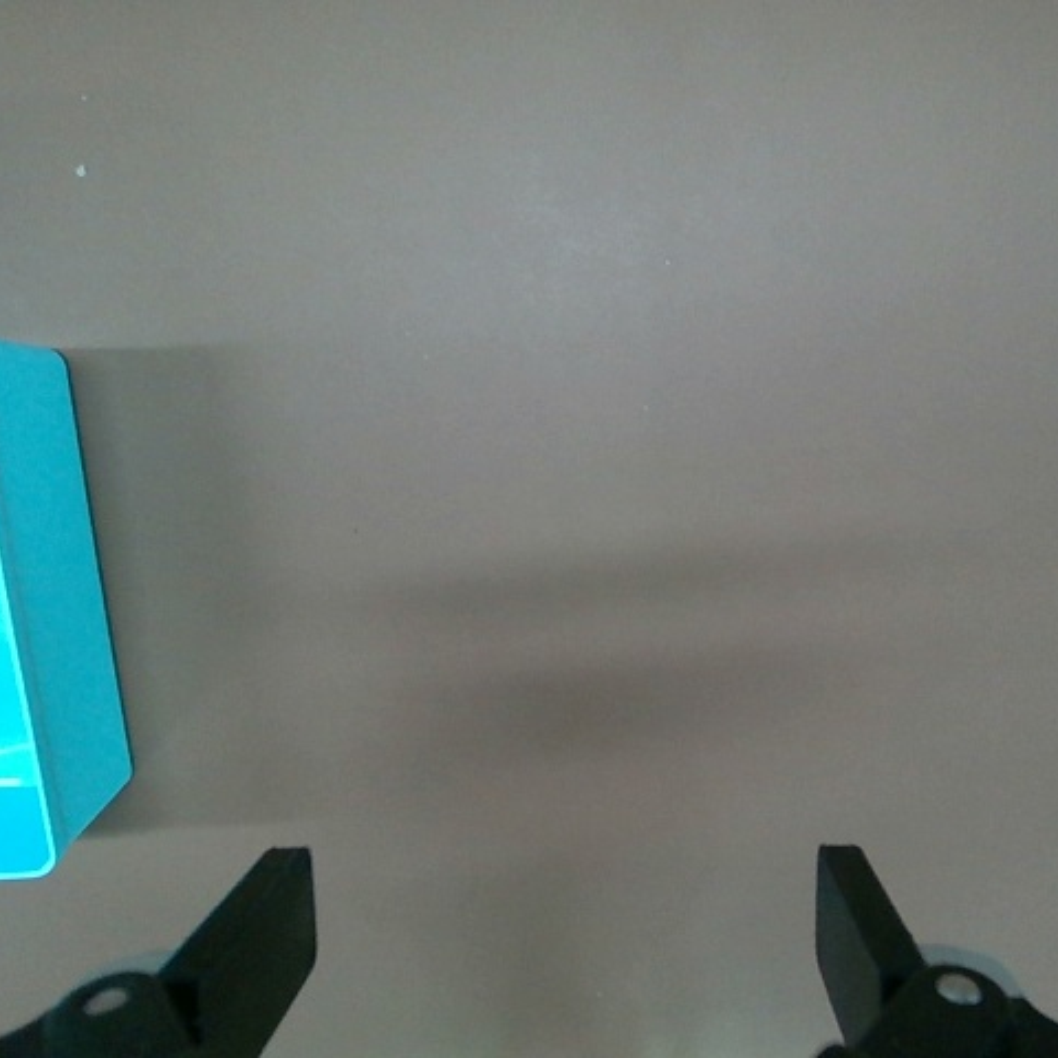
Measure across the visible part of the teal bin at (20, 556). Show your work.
Physical size ≈ 31.7 cm
Endpoints: (20, 347), (20, 876)
Apparent size = 876 - 347 = 529 px
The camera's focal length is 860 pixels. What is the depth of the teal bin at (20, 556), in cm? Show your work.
Distance from the camera = focal length · physical size / apparent size = 860 · 31.7 / 529 = 51.5 cm
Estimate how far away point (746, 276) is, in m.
0.530
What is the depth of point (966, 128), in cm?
51.2
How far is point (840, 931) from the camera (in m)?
0.134
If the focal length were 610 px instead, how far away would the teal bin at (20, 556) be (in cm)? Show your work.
Distance from the camera = focal length · physical size / apparent size = 610 · 31.7 / 529 = 36.6 cm
